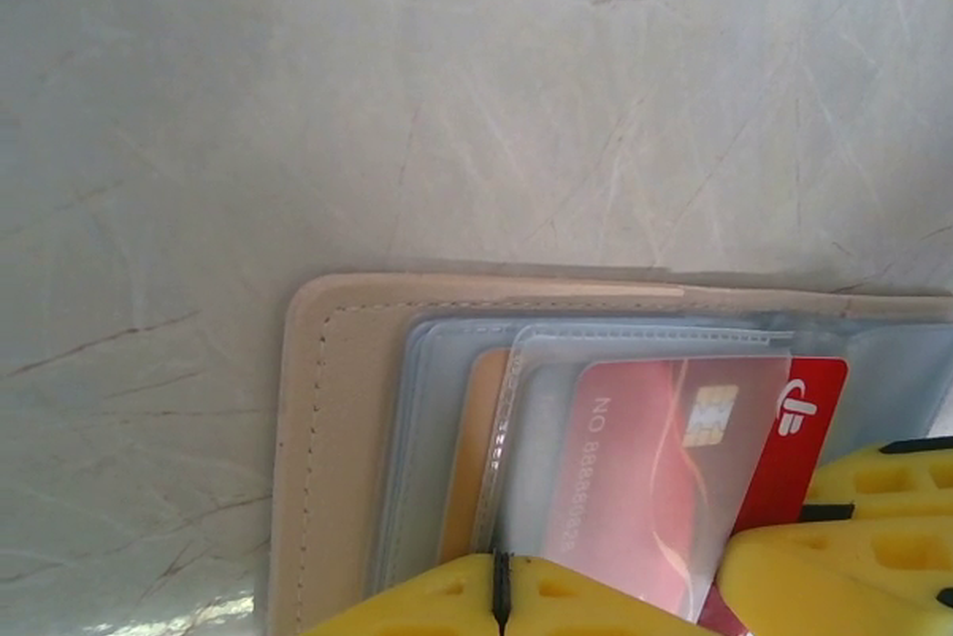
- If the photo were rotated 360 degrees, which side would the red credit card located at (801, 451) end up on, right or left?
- right
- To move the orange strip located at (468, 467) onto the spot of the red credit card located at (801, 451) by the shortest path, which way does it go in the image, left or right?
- right
